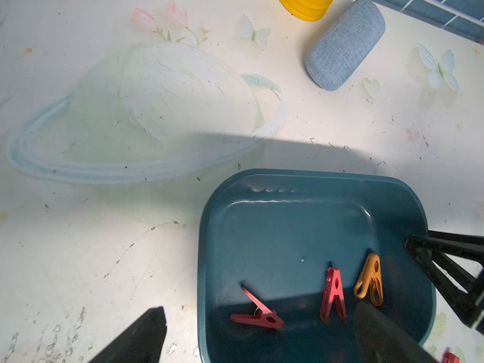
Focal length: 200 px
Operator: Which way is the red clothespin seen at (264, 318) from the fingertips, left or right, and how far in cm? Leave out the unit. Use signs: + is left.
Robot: -0.5
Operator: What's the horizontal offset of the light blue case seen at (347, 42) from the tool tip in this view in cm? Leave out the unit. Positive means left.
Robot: -11.4
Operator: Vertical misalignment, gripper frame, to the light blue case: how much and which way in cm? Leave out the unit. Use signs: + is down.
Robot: -13.3
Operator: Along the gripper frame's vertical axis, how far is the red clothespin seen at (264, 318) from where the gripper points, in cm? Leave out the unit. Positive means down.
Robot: 11.4
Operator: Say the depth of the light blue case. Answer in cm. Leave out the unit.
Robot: 26.2
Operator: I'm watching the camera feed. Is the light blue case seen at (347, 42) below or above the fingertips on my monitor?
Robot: above
